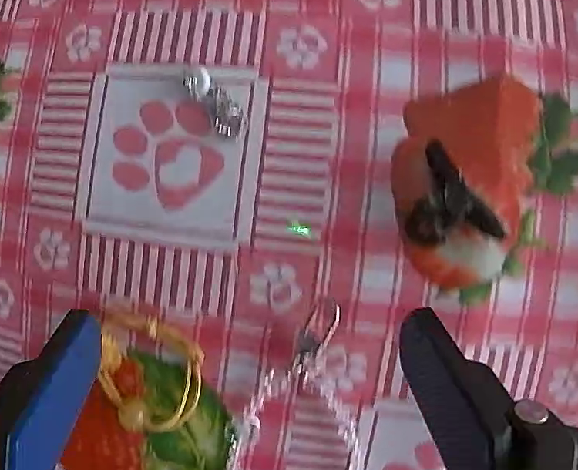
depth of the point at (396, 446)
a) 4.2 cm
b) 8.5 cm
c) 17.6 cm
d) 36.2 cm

c

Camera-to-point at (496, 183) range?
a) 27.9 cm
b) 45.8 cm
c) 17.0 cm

c

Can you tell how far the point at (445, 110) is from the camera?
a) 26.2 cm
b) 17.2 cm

b

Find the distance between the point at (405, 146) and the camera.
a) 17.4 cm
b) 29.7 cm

a

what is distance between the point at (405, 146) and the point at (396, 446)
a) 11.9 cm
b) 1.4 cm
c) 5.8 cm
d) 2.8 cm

a

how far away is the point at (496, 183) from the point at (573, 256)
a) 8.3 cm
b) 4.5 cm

b

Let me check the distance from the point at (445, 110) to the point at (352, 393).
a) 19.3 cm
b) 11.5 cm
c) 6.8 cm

b

